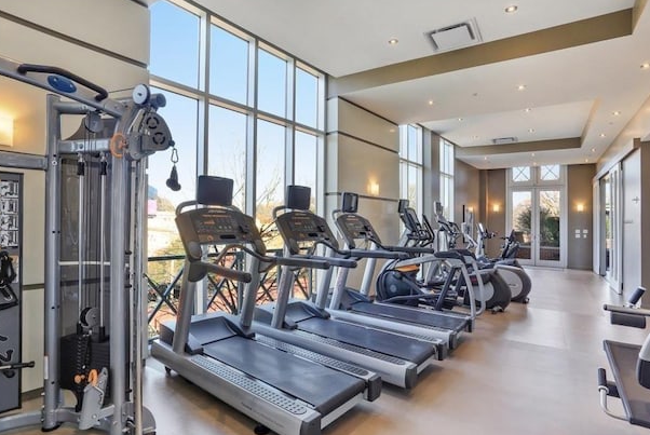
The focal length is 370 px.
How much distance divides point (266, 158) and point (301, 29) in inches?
69.1

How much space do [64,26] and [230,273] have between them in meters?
2.56

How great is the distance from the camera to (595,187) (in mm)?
11614

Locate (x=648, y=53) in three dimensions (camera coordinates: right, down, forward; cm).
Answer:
(384, -195, 432)

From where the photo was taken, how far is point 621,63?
4.60 metres

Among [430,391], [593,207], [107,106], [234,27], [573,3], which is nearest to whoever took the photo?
[107,106]

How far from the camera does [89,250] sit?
101 inches

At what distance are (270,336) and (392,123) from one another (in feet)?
18.3

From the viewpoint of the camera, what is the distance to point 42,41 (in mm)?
2962

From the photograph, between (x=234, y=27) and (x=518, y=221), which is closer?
(x=234, y=27)

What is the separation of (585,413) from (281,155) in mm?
4631

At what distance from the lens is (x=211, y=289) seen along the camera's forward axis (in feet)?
16.3

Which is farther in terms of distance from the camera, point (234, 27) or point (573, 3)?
point (234, 27)

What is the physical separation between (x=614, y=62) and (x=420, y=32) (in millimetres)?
2473

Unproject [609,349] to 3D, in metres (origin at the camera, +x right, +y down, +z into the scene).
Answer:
(2.16, 1.00, 2.75)

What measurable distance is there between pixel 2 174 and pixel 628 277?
9.58 metres

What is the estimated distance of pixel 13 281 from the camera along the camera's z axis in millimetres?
2529

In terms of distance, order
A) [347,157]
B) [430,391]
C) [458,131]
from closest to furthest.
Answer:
[430,391] < [347,157] < [458,131]

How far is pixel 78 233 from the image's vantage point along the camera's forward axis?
2587mm

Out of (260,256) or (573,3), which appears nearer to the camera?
(260,256)

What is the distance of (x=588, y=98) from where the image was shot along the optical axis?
5970 millimetres

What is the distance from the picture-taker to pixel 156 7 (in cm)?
410

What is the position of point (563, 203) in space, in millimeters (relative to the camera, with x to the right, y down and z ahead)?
(8286, -488, 12669)
